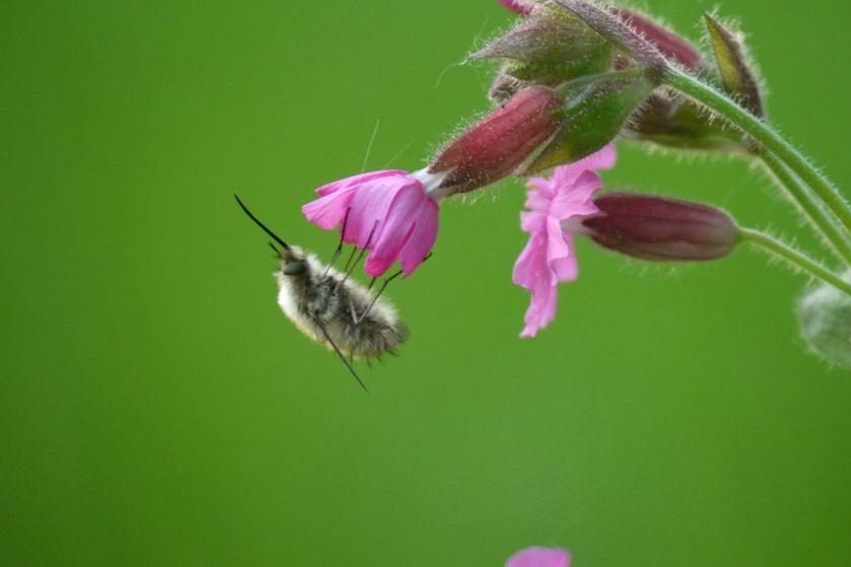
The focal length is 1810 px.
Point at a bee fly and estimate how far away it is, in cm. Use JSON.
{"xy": [333, 304], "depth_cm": 13.6}
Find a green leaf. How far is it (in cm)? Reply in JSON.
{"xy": [591, 115], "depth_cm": 12.0}
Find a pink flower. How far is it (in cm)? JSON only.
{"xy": [553, 235], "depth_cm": 12.3}
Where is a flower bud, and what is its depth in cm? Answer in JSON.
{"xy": [659, 228], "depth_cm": 13.4}
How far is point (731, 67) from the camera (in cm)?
12.9
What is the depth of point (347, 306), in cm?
13.7
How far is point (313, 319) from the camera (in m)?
0.14
